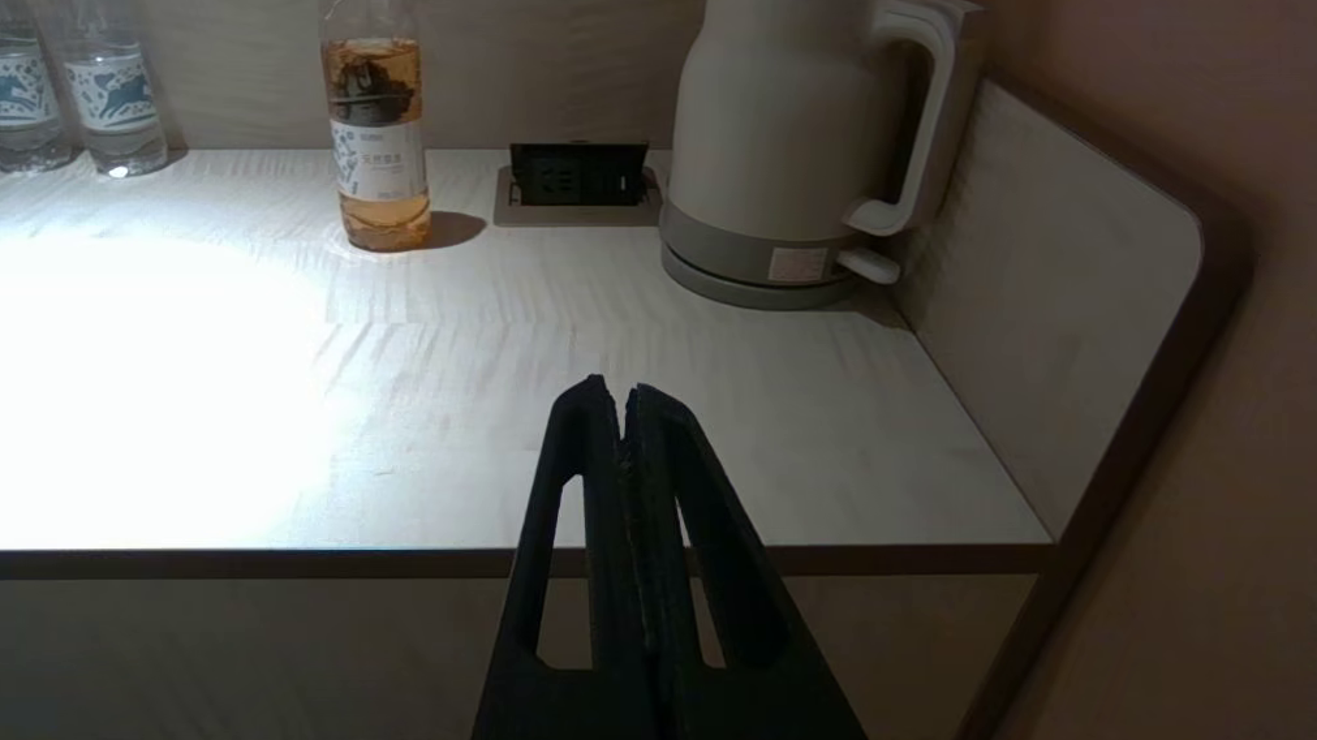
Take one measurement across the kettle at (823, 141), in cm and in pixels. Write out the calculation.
Physical size ~ 16.8 cm
Edge pixels: (677, 115), (951, 164)
Size in the image = sqrt((951 - 677)**2 + (164 - 115)**2) = 278 px
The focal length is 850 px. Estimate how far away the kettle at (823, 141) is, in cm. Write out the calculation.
Depth = focal length * physical size / size in the image = 850 * 16.8 / 278 = 51.4 cm
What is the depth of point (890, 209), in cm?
49.2
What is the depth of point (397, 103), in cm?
55.9
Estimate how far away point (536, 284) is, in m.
0.575
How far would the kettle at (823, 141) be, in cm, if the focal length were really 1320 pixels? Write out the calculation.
Depth = focal length * physical size / size in the image = 1320 * 16.8 / 278 = 79.8 cm
